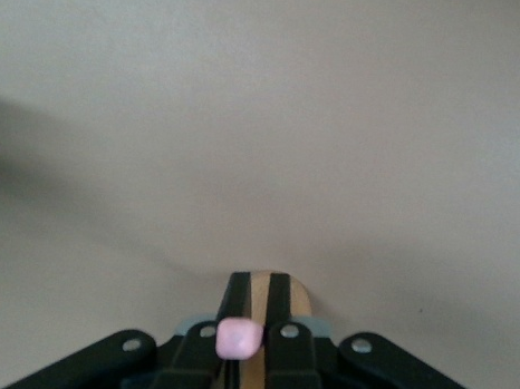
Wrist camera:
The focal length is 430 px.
What's the z-distance of the pink chopstick from the camera?
A) 16.9 centimetres B) 11.2 centimetres C) 7.4 centimetres D) 4.9 centimetres

B) 11.2 centimetres

Set the gripper width for the pink chopstick: how wide is it?

1.3 centimetres.

